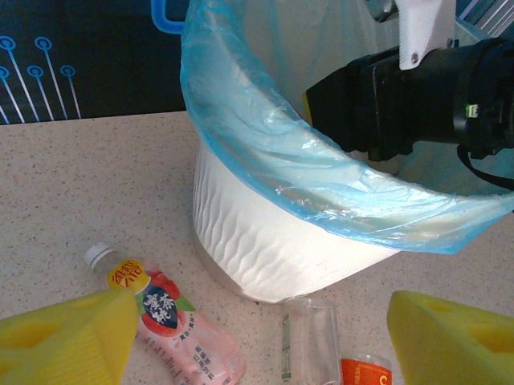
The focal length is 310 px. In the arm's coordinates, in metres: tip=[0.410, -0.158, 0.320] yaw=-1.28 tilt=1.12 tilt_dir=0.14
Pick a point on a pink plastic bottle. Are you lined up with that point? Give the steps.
Pink plastic bottle: pixel (201, 354)
Going straight down, the gripper lands at: (183, 378)
Offset right in the picture ≈ 0.013 m
Offset up in the picture ≈ 0.019 m
Picture right, in the arm's axes = (cos(yaw), sin(yaw)) = (cos(-1.28), sin(-1.28)) = (0.287, -0.958)
Picture up, in the arm's axes = (-sin(yaw), cos(yaw)) = (0.958, 0.287)
Move = offset right · picture right + offset up · picture up = 0.013 · (0.287, -0.958) + 0.019 · (0.958, 0.287) = (0.022, -0.007) m
Goal = tip + move = (0.410, -0.158) + (0.022, -0.007) = (0.432, -0.165) m
Distance to move = √(0.022² + (-0.007)²) = 0.023 m
Lined up (within 0.02 m)? 0.023 ≥ 0.02, so no
